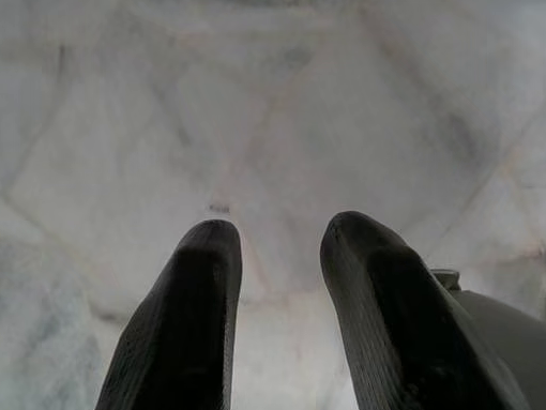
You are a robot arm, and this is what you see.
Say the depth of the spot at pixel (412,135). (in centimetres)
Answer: Estimated at 63.6 centimetres.
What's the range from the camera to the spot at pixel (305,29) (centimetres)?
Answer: 66.0 centimetres or so.
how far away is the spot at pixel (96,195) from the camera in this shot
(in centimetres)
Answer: Looks like 70.7 centimetres.
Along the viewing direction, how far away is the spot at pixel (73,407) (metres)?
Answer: Depth: 0.709 metres.
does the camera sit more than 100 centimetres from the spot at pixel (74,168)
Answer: Nope.
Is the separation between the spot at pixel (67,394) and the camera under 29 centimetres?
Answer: Nope.
